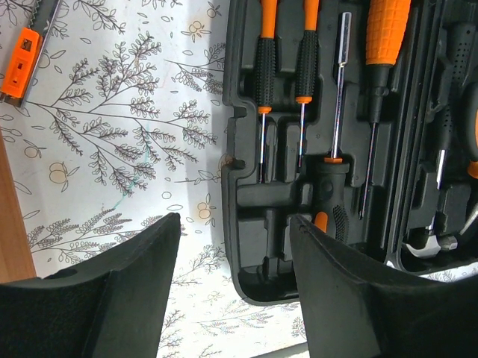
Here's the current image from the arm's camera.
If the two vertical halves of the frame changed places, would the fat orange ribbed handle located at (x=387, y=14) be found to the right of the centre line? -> no
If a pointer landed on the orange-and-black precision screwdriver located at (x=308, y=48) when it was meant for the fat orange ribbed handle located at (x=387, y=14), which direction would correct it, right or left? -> right
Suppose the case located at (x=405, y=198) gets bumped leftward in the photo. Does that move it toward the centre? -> yes
